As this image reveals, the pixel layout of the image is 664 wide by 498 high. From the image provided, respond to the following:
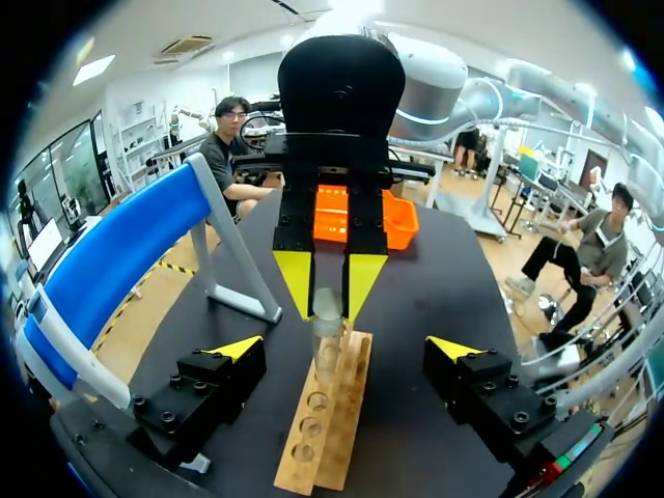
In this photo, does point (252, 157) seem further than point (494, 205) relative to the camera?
No

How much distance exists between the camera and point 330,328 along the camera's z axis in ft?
0.40

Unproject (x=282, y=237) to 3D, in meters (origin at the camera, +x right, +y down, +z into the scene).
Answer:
(-0.032, -0.012, 0.114)

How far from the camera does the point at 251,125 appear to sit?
189.3 cm

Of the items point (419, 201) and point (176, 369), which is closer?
point (176, 369)

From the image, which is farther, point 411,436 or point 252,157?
point 411,436

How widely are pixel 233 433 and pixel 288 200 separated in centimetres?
30.6

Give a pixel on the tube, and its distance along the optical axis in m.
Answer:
[328,337], 0.129 m

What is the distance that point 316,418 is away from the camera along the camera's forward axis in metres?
0.17

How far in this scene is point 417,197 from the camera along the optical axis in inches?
101.66

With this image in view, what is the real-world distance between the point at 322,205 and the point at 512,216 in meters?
3.21

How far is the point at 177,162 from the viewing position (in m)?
2.07

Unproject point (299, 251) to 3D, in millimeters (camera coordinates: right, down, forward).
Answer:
(-22, -4, 113)

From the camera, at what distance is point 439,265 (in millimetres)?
476

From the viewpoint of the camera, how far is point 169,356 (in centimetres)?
26.9

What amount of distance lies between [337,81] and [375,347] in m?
0.34

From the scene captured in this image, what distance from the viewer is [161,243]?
0.532 ft

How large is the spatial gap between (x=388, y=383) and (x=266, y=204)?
0.60 meters
